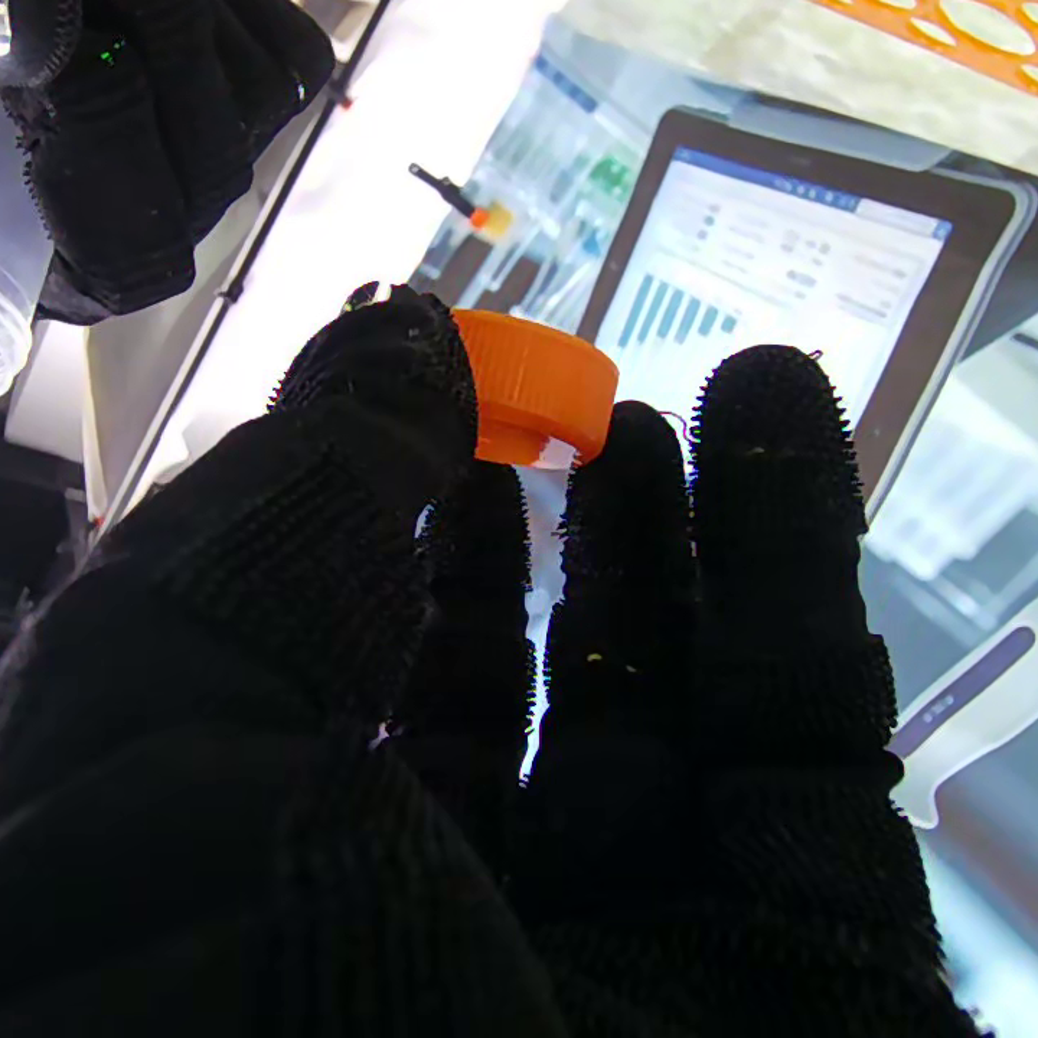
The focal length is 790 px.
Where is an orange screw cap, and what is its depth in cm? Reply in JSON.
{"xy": [534, 389], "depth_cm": 11.6}
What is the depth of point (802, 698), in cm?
10.3
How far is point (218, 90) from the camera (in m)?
0.144
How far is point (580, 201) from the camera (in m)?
0.950
